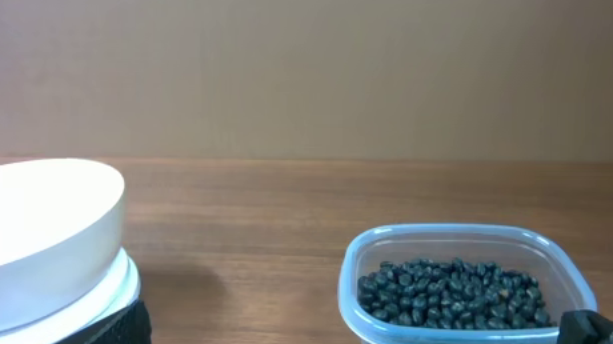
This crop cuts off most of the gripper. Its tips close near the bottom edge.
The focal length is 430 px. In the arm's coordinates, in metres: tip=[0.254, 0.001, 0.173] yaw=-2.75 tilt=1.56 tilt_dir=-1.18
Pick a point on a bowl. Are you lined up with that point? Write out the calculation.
Bowl: at (28, 212)
Spot straight below the gripper: below the image
Error right in the image ≈ -0.294 m
Error up in the image ≈ 0.253 m
Image right, in the arm's axes = (cos(yaw), sin(yaw)) = (cos(-2.75), sin(-2.75)) = (-0.924, -0.382)
Image up, in the arm's axes = (-sin(yaw), cos(yaw)) = (0.382, -0.924)
Move = error right × image right + error up × image up = -0.294 × (-0.924, -0.382) + 0.253 × (0.382, -0.924) = (0.368, -0.121) m
Target = tip + move = (0.254, 0.001) + (0.368, -0.121) = (0.622, -0.120) m
Length of the move = √(0.368² + (-0.121)²) = 0.387 m
Lined up (within 0.02 m)? 0.387 ≥ 0.02, so no
